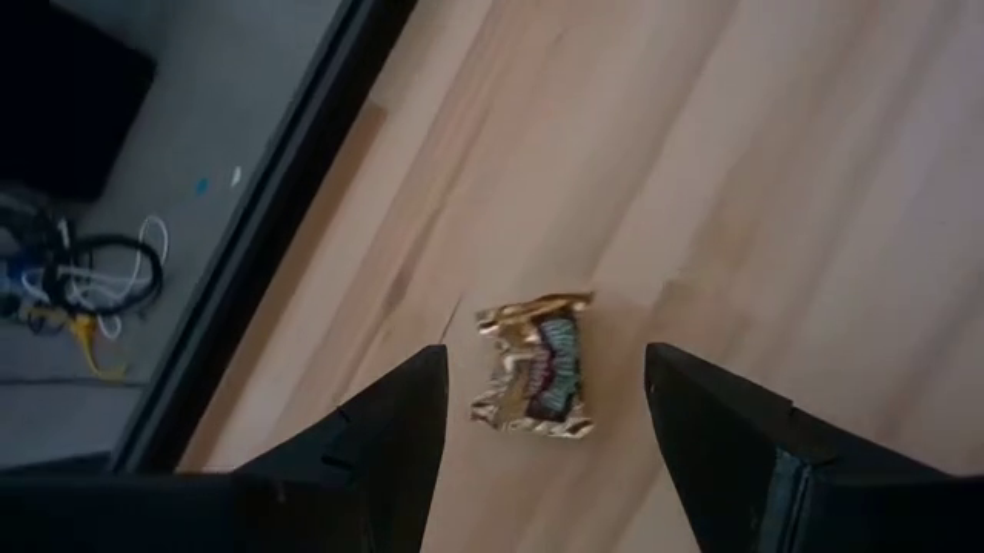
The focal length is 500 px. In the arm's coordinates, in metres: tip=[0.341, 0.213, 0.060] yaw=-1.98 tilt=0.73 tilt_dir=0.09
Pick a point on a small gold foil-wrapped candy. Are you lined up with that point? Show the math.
Small gold foil-wrapped candy: at (531, 401)
Where the gripper would land, going straight down: (596, 383)
Error right in the picture ≈ -0.016 m
Error up in the picture ≈ -0.005 m
Picture right, in the arm's axes = (cos(yaw), sin(yaw)) = (cos(-1.98), sin(-1.98)) = (-0.398, -0.917)
Picture up, in the arm's axes = (-sin(yaw), cos(yaw)) = (0.917, -0.398)
Move = error right * picture right + error up * picture up = -0.016 * (-0.398, -0.917) + (-0.005) * (0.917, -0.398) = (0.002, 0.017) m
Goal = tip + move = (0.341, 0.213) + (0.002, 0.017) = (0.343, 0.230) m
Distance to move = sqrt(0.002^2 + 0.017^2) = 0.017 m
Lined up (within 0.02 m)? 0.017 < 0.02, so yes
